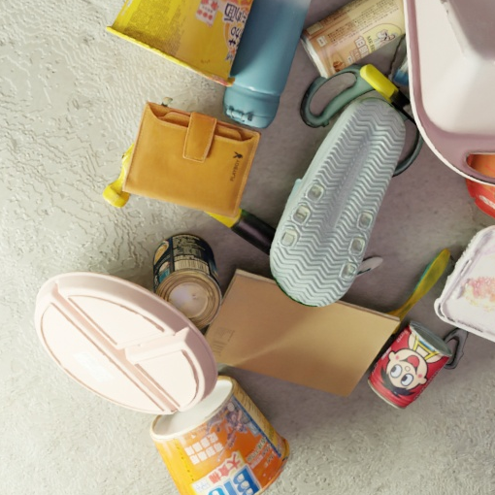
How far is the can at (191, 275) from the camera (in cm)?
101.4
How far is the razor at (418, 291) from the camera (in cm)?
109.9
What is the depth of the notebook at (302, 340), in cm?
108.7
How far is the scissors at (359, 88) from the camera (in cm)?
101.1
